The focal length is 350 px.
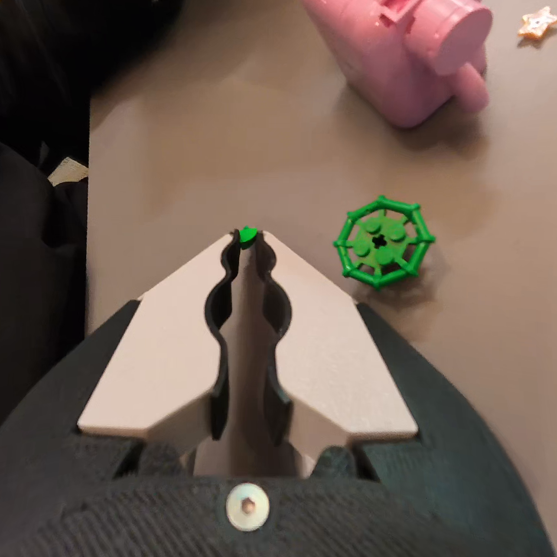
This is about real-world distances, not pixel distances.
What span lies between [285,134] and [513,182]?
3.70 inches

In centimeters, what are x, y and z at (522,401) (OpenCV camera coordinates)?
(6.5, 3.3, 10.2)

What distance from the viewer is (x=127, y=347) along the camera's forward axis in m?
0.078

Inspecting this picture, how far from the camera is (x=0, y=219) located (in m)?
0.211

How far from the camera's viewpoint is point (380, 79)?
0.108m

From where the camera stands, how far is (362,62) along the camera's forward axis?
0.105 metres

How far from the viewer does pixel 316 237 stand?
0.145m

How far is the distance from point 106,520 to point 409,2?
12.6cm

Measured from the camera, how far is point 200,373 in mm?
74

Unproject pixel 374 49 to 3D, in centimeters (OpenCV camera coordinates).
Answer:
(2.6, -6.4, 9.7)

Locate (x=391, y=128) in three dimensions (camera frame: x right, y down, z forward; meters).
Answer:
(0.042, -0.058, 0.137)

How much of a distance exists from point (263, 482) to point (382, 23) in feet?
0.358

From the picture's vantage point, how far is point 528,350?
4.08 inches

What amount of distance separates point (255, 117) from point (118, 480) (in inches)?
6.62

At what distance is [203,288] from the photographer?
0.098 metres

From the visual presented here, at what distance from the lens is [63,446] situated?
0.059 metres
